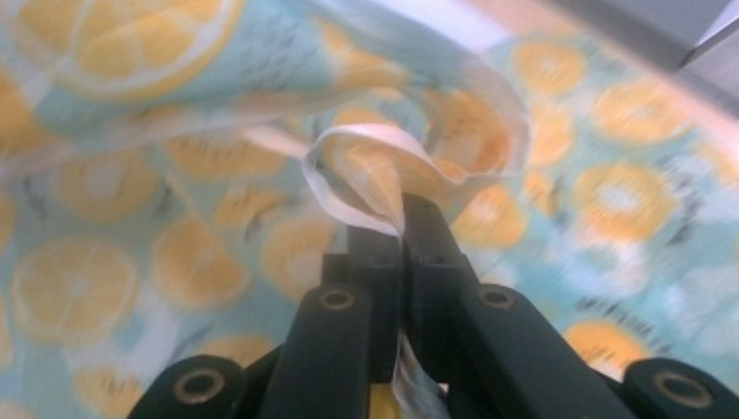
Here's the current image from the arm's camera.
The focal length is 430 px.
pixel (684, 189) z-depth = 23.7 centimetres.
range to pixel (146, 370) = 17.7 centimetres.
estimated depth of the printed fabric seen at (100, 247) = 19.6 centimetres.
